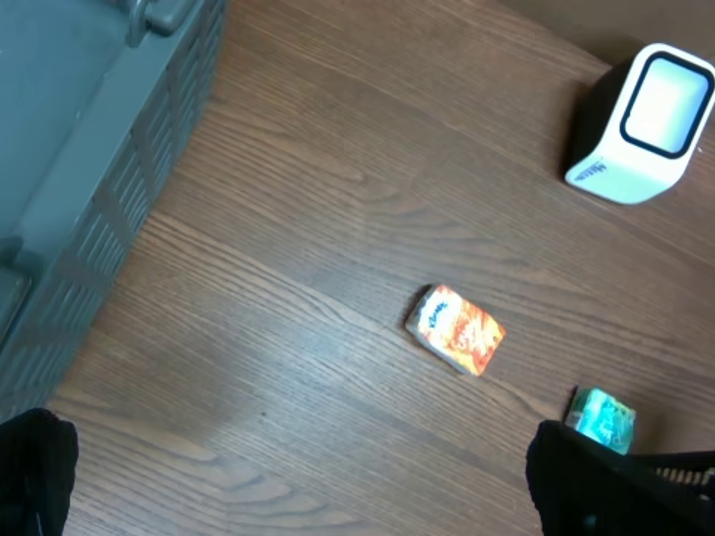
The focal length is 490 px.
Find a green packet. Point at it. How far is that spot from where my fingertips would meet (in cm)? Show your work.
Where the fingertips would meet: pixel (293, 441), depth ≈ 9.5 cm
Green packet: pixel (599, 417), depth ≈ 43.9 cm
Forward = object depth − fingertip depth = 43.9 − 9.5 = 34.4 cm
Right of the fingertips ≈ 27.6 cm
Down from the fingertips ≈ 10.1 cm
Total distance = √(forward² + right² + down²) = √(34.4² + 27.6² + 10.1²) = 45.2 cm
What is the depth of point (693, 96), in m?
0.437
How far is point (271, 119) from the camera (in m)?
0.454
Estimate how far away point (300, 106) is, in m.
0.461
